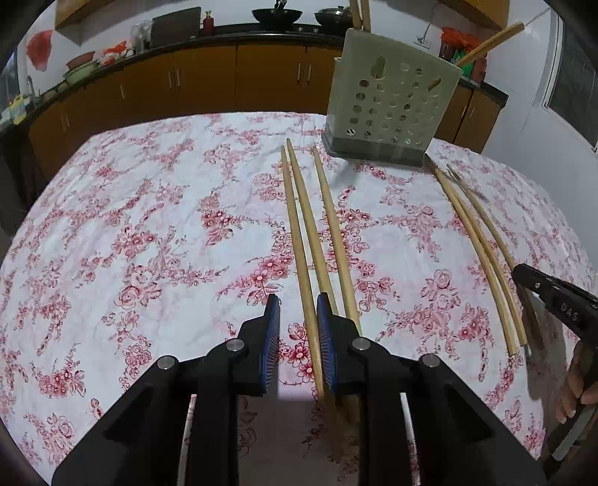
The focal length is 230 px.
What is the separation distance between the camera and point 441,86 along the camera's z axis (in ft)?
0.537

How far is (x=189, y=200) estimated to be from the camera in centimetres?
17.6

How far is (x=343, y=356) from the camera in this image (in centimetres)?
6.8

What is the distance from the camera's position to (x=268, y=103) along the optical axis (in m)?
1.155

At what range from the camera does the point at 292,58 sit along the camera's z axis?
3.097 feet

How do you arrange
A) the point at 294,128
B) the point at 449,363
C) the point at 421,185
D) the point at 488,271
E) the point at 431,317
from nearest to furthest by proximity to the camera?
the point at 449,363, the point at 431,317, the point at 488,271, the point at 421,185, the point at 294,128

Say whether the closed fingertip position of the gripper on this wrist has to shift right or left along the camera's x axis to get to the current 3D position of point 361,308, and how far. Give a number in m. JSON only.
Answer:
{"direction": "right", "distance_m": 0.039}

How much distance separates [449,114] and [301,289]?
172.1 cm

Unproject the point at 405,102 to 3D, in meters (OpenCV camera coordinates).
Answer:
(0.110, -0.143, 0.186)

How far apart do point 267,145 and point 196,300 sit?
0.608 ft

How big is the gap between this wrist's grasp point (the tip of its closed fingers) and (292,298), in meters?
0.005

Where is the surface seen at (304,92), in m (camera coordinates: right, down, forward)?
(0.035, -0.856, 1.111)

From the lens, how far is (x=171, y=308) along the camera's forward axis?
11.8 cm

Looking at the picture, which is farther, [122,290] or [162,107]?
[162,107]

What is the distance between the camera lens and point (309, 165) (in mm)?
220

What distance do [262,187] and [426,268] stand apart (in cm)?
14.8

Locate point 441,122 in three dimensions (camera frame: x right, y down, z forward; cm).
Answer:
(99.5, -83.2, 121.3)

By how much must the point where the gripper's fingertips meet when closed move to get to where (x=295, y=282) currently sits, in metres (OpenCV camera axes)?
(-0.001, -0.011, 0.009)

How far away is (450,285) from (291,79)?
1305 mm

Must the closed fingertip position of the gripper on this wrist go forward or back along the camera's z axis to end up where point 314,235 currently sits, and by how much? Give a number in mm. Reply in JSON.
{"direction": "forward", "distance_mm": 31}

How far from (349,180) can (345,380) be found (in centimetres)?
18.6

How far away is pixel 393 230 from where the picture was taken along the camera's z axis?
0.577 ft

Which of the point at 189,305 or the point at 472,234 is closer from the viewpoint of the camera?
the point at 189,305

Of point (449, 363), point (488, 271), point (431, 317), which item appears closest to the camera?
point (449, 363)

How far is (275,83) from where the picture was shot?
106.0cm

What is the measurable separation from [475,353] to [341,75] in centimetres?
26.1

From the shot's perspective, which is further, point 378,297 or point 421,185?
point 421,185
